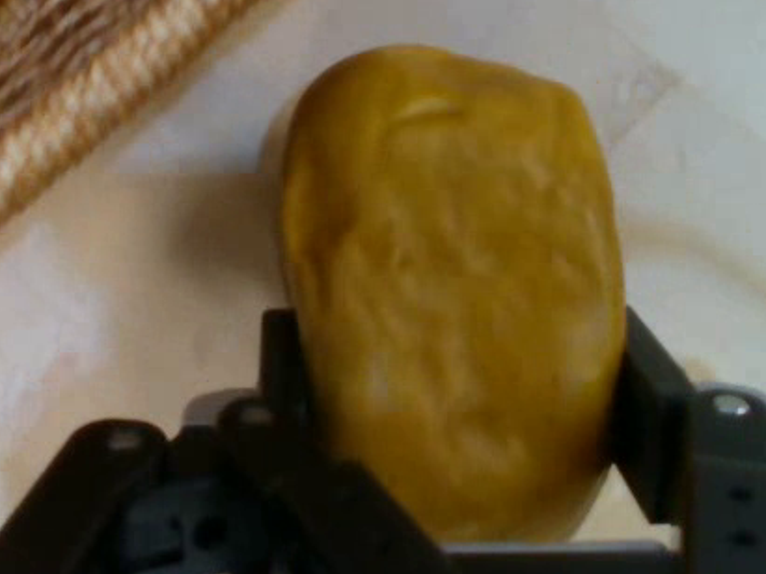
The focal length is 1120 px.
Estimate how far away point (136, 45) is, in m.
0.160
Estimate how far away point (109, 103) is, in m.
0.161
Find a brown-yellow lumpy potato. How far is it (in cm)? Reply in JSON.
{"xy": [455, 271], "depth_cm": 15.7}
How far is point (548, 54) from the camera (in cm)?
22.8
